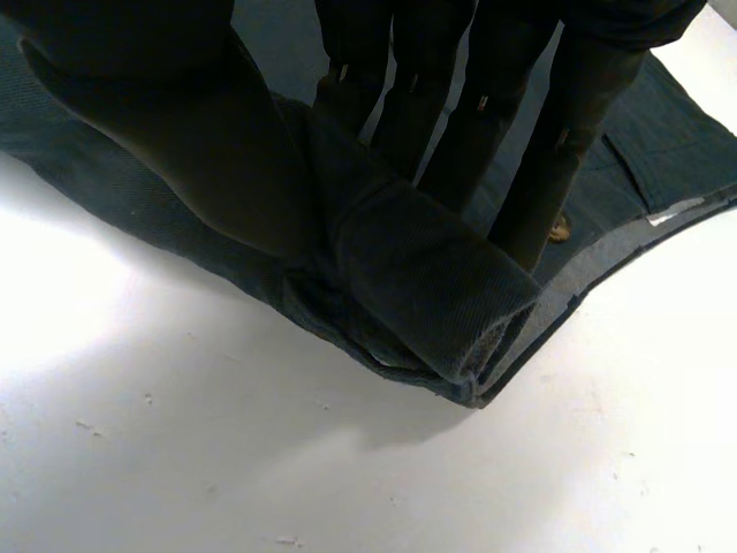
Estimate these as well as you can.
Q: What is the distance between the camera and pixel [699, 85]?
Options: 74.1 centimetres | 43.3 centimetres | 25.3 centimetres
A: 43.3 centimetres
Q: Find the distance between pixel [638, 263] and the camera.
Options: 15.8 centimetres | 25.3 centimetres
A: 25.3 centimetres
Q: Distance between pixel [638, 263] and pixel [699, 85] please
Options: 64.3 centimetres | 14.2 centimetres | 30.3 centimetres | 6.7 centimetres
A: 30.3 centimetres
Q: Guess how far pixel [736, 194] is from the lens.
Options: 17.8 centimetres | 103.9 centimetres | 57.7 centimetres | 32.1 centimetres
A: 32.1 centimetres
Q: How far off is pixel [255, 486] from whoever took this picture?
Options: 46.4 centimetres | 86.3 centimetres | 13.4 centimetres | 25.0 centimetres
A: 13.4 centimetres
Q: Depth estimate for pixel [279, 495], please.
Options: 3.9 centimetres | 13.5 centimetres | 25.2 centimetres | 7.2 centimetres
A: 13.5 centimetres
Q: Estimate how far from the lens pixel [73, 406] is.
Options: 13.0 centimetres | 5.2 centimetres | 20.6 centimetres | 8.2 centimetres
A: 13.0 centimetres
